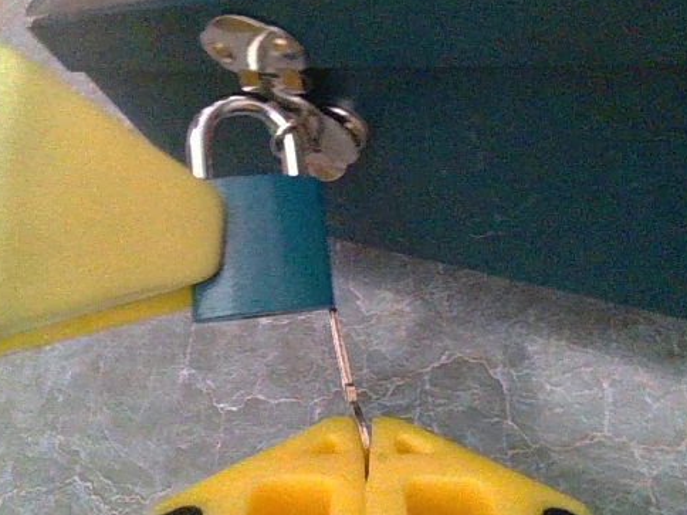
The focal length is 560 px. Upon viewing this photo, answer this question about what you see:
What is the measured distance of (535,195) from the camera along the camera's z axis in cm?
9.6

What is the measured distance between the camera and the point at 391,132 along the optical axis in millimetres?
102

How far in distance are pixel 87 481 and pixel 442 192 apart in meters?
0.185

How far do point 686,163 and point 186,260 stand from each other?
72 millimetres

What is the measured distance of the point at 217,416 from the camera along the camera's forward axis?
0.192 metres

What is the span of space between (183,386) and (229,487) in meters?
0.144

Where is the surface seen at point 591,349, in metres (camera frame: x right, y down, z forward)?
(0.061, 0.023, 0.134)

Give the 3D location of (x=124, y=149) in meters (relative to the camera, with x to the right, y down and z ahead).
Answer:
(-0.030, -0.015, 0.076)

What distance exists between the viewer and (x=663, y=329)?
0.126 m

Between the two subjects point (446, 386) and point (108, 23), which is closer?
point (108, 23)

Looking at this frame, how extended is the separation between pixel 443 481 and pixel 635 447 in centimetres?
7.3

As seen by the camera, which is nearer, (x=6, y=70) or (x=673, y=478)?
(x=6, y=70)

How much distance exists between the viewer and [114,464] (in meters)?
0.211

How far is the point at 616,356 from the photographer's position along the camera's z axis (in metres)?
0.130

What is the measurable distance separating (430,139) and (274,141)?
0.029 meters

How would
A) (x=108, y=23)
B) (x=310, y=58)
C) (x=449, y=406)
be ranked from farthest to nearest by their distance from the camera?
(x=449, y=406), (x=108, y=23), (x=310, y=58)

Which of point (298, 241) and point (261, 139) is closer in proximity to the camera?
point (298, 241)

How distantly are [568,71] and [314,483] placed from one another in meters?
0.063

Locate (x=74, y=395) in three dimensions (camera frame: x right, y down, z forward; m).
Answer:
(-0.113, 0.058, 0.241)

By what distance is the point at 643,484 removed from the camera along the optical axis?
118 millimetres

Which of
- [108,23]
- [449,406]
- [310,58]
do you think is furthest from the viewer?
[449,406]

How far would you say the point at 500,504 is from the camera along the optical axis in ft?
0.217

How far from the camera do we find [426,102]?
0.090 meters
